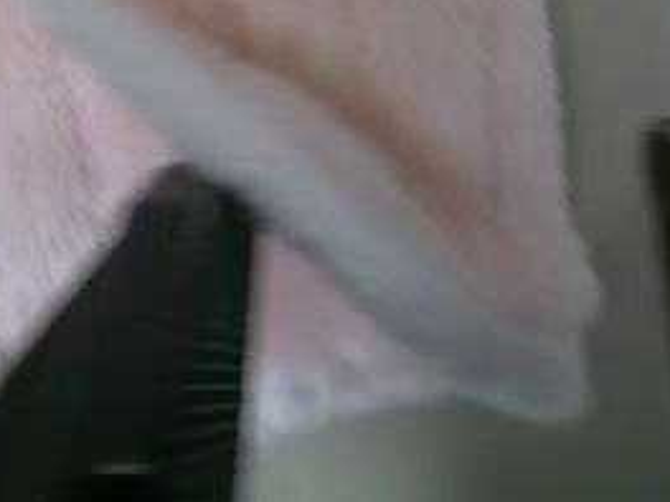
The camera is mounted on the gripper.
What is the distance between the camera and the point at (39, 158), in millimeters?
Approximately 106 mm

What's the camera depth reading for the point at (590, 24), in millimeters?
Approximately 115 mm

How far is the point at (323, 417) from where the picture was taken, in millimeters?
Approximately 117 mm

